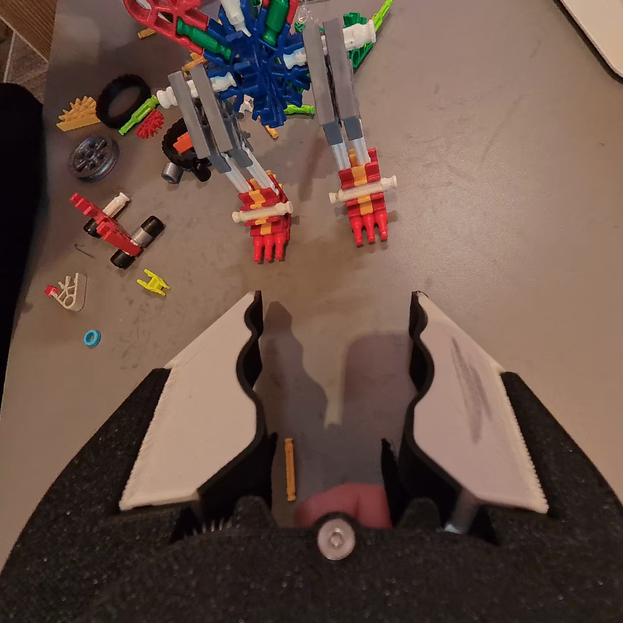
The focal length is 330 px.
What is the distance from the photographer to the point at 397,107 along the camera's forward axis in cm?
18.9

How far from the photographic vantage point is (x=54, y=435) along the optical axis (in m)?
0.196

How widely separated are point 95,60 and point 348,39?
29.8cm

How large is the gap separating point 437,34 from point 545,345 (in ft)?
0.624

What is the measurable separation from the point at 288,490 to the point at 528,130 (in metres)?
0.205

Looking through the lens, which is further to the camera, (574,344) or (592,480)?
(574,344)

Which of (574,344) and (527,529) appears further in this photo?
(574,344)

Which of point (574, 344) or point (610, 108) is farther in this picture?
point (610, 108)

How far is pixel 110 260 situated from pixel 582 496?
0.796 feet

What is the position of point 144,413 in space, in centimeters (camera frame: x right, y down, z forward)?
(-3.9, 2.5, 8.0)

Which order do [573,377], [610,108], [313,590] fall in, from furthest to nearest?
[610,108]
[573,377]
[313,590]

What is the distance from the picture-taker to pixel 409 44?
0.201m

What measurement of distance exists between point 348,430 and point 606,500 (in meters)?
0.098

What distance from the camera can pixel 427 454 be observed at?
0.215 ft

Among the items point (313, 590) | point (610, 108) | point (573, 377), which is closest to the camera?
point (313, 590)

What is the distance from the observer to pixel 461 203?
0.519 ft

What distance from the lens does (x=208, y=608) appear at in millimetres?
43

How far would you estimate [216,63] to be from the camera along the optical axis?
131mm

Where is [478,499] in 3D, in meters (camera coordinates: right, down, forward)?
(0.032, 0.036, 0.056)

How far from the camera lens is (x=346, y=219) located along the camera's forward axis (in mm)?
177

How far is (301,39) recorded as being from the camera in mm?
121

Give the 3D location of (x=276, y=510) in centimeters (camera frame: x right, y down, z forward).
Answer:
(-1.4, 8.9, 14.2)

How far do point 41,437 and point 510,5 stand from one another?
362mm
